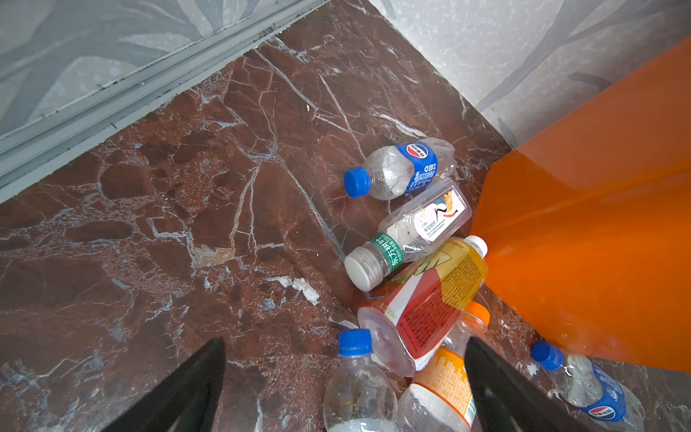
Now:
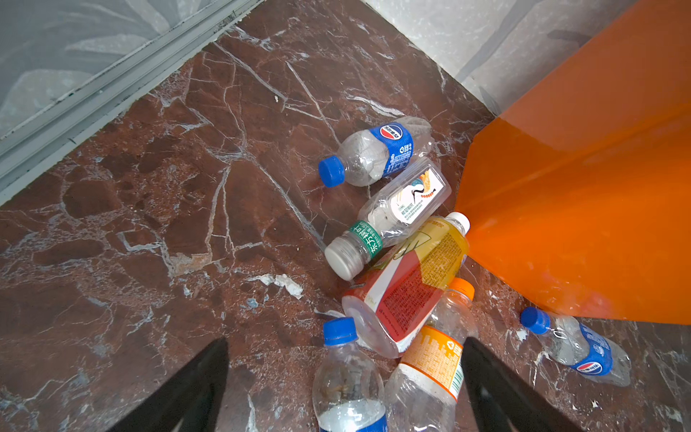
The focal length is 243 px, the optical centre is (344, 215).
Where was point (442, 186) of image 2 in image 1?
[463, 208]
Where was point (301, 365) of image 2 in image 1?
[312, 374]
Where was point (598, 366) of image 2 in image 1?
[611, 411]
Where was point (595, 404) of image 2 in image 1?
out of view
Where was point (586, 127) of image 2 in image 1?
[612, 165]
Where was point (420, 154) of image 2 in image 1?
[442, 176]
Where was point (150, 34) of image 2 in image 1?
[194, 36]
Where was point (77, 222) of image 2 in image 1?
[111, 203]
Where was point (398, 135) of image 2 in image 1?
[424, 154]
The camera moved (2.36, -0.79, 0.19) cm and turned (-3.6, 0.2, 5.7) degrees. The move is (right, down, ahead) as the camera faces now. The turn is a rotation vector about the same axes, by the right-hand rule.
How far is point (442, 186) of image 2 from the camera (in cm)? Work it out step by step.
In image 1: (463, 208)
Lens distortion: small
With the camera's turn undone = (463, 208) rotated by (3.6, -0.2, -5.7) degrees = (461, 181)
Parallax in x = 461 - 442 = 19 px
Pixels from centre = 461 - 344 = 117 px
Depth = (focal length * move right - pixels from centre * move ahead) / parallax = (243 * 2.36 - 117 * 0.19) / 19 = (573.48 - 22.23) / 19 = 551.25 / 19 = 29.0 cm
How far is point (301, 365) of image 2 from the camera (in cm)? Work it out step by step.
In image 1: (312, 374)
Lens distortion: small, but non-square pixels can throw off triangulation
Depth by eye ~ 23.0 cm
